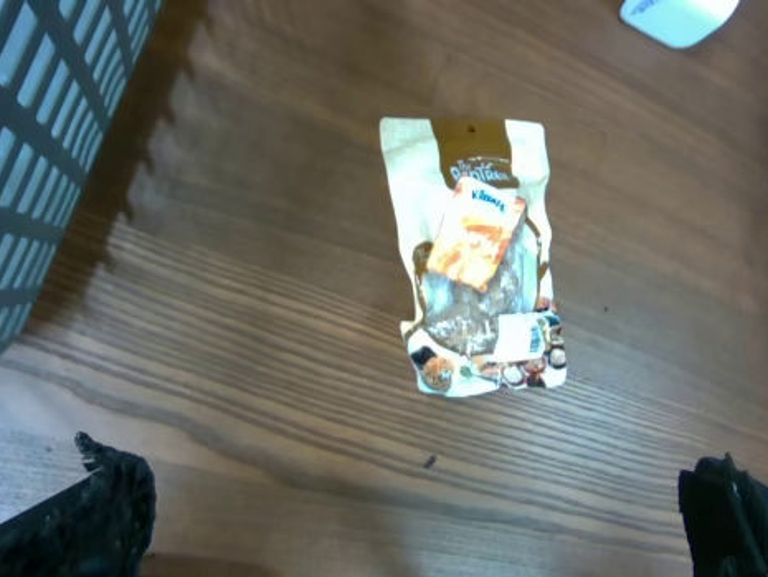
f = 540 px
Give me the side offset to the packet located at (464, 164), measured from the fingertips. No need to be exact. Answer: Right by 0.03 meters.
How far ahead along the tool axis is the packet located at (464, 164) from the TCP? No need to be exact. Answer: 0.36 meters.
